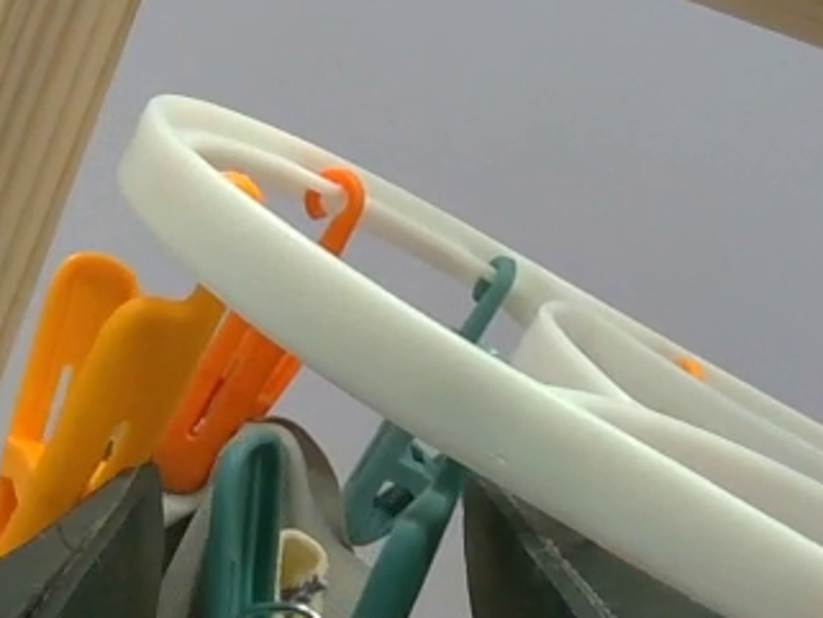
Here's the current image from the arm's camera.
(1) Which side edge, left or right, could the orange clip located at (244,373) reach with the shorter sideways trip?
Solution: left
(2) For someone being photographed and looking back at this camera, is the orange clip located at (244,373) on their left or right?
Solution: right
